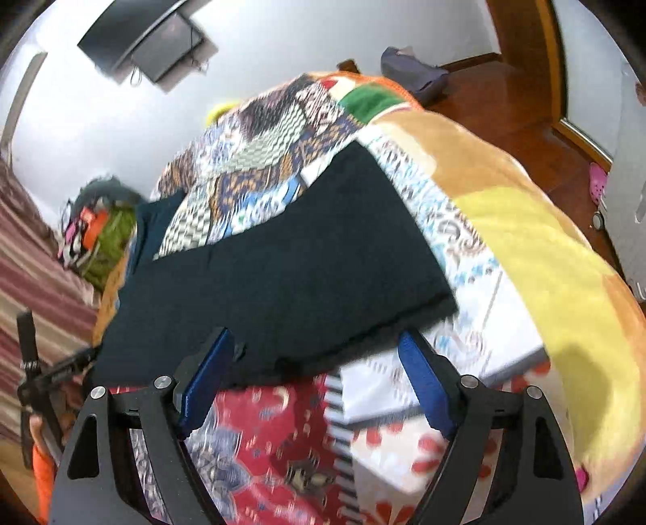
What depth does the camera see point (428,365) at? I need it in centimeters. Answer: Point (428,365) sits about 7.8 centimeters away.
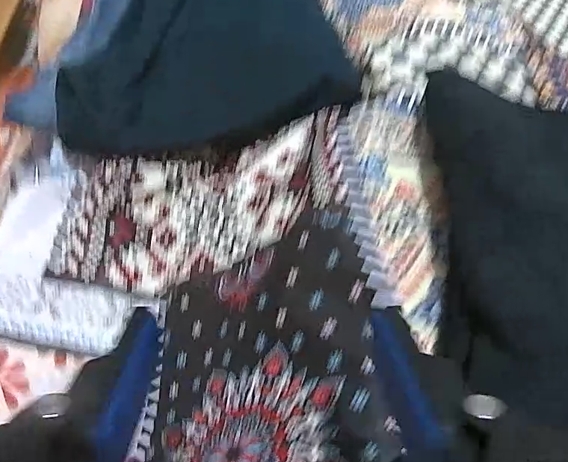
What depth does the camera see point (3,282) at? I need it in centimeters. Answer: Point (3,282) sits about 26.0 centimeters away.
